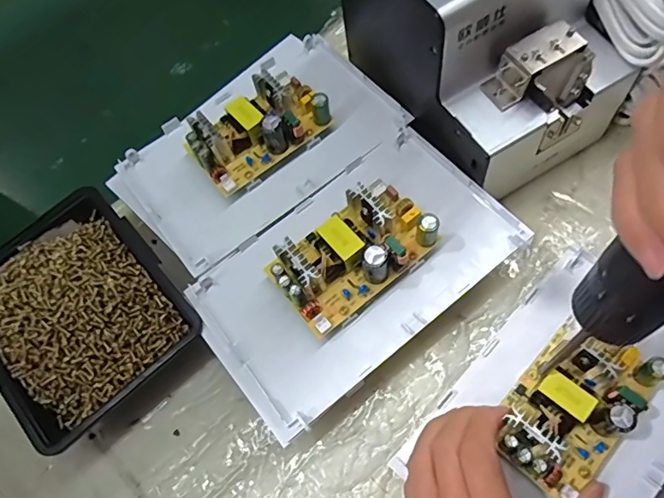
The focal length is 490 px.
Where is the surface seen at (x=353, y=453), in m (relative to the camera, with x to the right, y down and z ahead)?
(0.014, 0.130, 0.312)

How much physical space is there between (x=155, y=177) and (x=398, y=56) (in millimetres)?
200

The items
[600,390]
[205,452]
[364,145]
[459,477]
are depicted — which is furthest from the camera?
[364,145]

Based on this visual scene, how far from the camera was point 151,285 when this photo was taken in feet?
1.086

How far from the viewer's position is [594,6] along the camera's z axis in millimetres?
333

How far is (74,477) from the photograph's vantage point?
1.069 ft

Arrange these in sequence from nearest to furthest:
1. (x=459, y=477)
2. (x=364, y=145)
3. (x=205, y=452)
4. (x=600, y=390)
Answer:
(x=459, y=477) < (x=600, y=390) < (x=205, y=452) < (x=364, y=145)

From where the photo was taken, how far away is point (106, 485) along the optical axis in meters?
0.323

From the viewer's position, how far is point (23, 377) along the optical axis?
0.310 metres

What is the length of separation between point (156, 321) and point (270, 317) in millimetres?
77

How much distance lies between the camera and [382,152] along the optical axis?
35.7 centimetres

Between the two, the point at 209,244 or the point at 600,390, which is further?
the point at 209,244

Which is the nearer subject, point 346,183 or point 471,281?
point 471,281

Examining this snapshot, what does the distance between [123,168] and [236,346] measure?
16.9cm

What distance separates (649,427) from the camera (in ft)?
0.964

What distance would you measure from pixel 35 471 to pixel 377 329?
249 mm

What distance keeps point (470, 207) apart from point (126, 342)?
241 mm

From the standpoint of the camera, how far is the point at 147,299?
327 millimetres

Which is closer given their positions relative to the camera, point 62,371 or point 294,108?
point 62,371

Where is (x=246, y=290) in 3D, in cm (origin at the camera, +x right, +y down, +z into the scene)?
(-5.6, 2.7, 32.4)

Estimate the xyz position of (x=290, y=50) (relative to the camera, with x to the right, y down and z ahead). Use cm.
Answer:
(-3.4, -16.4, 40.8)

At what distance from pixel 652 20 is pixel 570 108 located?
0.064m

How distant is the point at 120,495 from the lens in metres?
0.319
